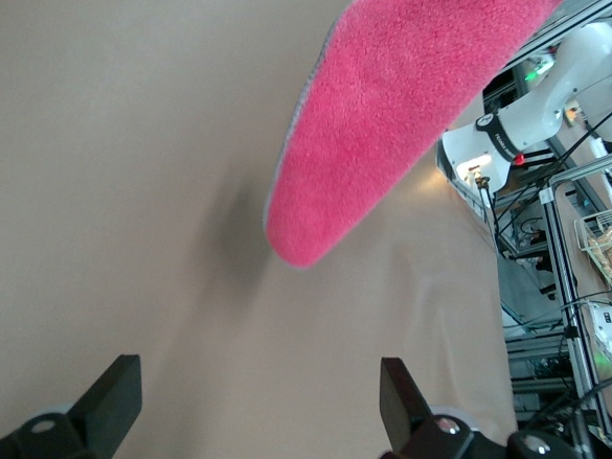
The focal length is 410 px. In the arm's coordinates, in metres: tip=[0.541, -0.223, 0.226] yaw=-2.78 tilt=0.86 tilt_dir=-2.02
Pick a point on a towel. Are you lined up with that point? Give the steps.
Towel: at (411, 92)
Where the gripper would land if lowered vertically: (94, 391)
Error right in the picture ≈ 0.057 m
Error up in the picture ≈ 0.138 m
Picture right, in the arm's axes = (cos(yaw), sin(yaw)) = (cos(-2.78), sin(-2.78)) = (-0.935, -0.354)
Picture up, in the arm's axes = (-sin(yaw), cos(yaw)) = (0.354, -0.935)
Move = error right × picture right + error up × picture up = 0.057 × (-0.935, -0.354) + 0.138 × (0.354, -0.935) = (-0.004, -0.149) m
Target = tip + move = (0.541, -0.223) + (-0.004, -0.149) = (0.537, -0.372) m
Distance to move = √((-0.004)² + (-0.149)²) = 0.149 m
Lined up (within 0.02 m)? 0.149 ≥ 0.02, so no
